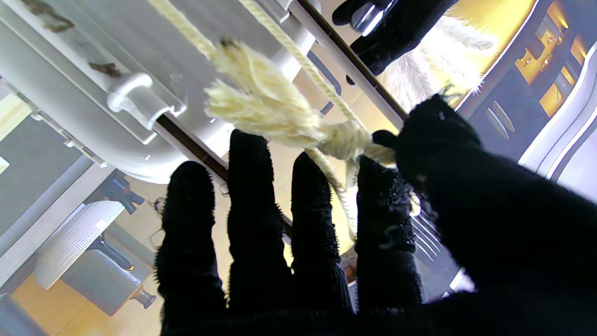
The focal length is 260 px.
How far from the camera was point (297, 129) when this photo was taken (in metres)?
0.101

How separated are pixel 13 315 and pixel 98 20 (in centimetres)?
43.2

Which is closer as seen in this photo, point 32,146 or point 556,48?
point 32,146

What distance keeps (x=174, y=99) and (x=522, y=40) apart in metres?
0.649

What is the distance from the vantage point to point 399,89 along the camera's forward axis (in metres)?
0.423

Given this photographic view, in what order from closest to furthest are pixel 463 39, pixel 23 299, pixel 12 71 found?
pixel 12 71 → pixel 23 299 → pixel 463 39

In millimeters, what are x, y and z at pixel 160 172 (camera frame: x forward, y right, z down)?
(151, -81, 3)

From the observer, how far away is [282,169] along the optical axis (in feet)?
1.364

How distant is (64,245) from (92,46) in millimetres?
344

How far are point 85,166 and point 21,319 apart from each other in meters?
0.219

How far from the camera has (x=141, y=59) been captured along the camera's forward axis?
0.146 m

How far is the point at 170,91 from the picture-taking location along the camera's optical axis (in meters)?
0.143

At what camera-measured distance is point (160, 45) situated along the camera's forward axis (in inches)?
5.89

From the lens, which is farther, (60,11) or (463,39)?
(463,39)

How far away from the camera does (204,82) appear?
0.153 m

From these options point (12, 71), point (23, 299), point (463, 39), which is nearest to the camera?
point (12, 71)

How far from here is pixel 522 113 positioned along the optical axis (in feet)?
1.725

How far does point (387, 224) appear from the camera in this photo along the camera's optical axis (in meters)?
0.098

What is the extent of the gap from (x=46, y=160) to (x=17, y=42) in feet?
0.992

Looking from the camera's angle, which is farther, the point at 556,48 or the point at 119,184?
the point at 556,48

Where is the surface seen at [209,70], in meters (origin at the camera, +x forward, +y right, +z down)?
(0.154, -0.053, -0.058)

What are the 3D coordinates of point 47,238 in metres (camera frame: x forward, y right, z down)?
(0.342, -0.342, 0.095)

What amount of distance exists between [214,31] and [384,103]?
120 millimetres
